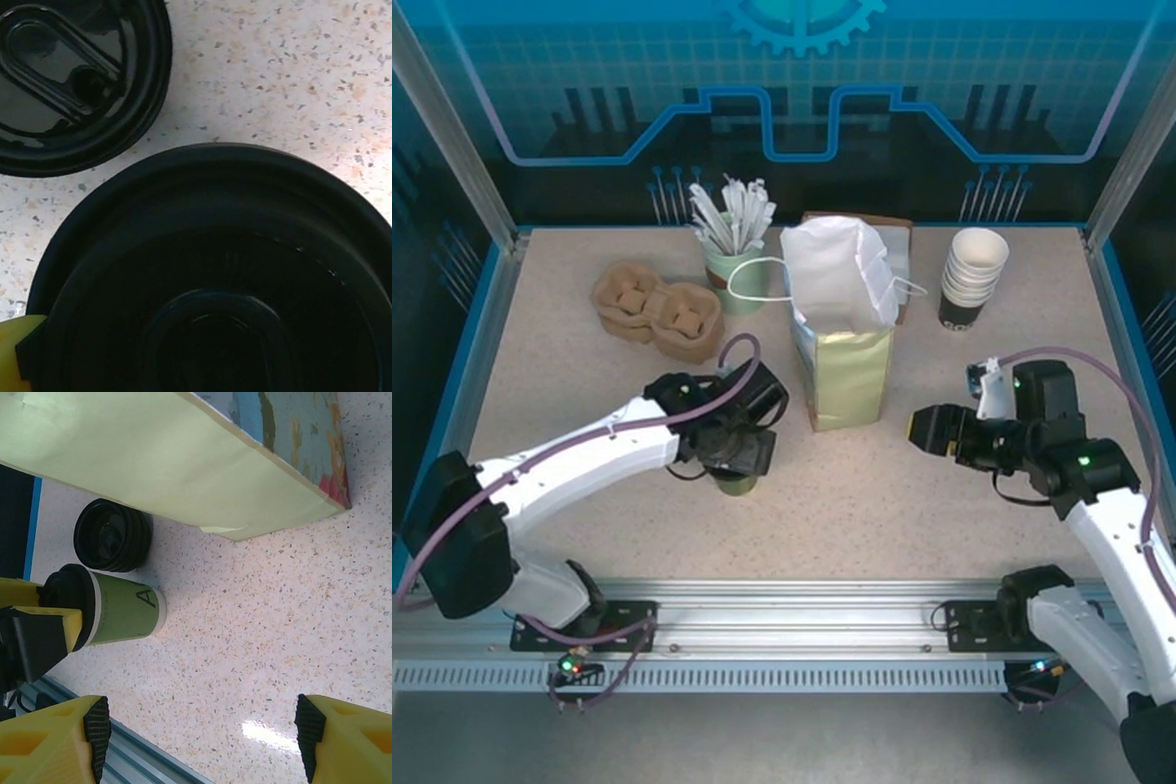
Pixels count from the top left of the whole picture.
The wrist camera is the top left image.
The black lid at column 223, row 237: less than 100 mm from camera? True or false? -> true
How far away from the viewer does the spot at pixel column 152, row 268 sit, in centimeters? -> 8.0 cm
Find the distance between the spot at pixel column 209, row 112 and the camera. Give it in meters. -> 0.196 m
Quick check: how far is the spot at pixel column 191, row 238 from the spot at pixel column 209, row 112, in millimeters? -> 127 mm
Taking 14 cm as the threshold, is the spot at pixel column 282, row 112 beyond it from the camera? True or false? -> true
